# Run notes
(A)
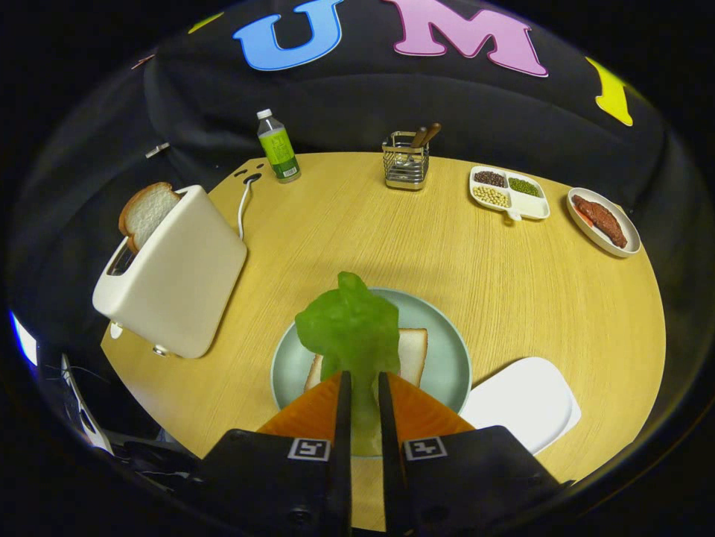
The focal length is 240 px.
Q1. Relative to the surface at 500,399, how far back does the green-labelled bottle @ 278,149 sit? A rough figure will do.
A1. Roughly 281 mm

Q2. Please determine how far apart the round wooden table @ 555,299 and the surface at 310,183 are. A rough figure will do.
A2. Roughly 539 mm

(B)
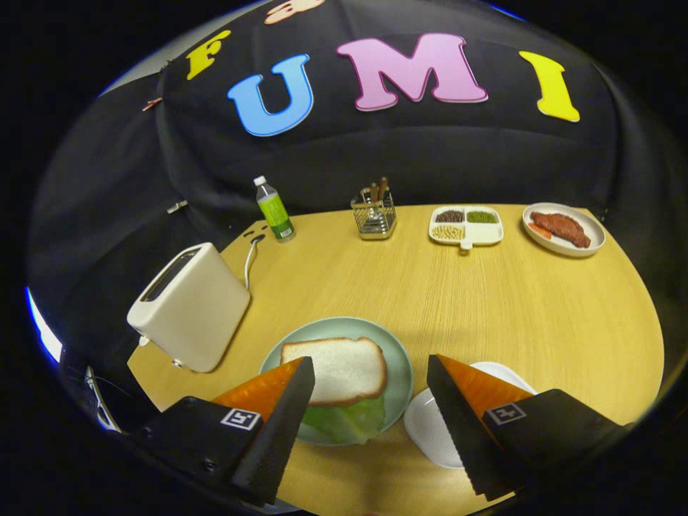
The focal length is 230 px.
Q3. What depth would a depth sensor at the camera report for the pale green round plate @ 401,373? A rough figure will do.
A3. Roughly 228 mm

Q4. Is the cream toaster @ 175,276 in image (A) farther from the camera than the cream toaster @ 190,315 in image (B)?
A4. Nope

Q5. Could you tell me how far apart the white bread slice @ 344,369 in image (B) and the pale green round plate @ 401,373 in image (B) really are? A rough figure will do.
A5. Roughly 65 mm

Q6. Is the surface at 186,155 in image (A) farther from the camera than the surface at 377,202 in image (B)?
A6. Yep

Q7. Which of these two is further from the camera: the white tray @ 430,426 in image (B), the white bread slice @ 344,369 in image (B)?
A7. The white bread slice

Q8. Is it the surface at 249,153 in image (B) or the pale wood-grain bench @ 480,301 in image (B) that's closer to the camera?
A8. The pale wood-grain bench @ 480,301 in image (B)

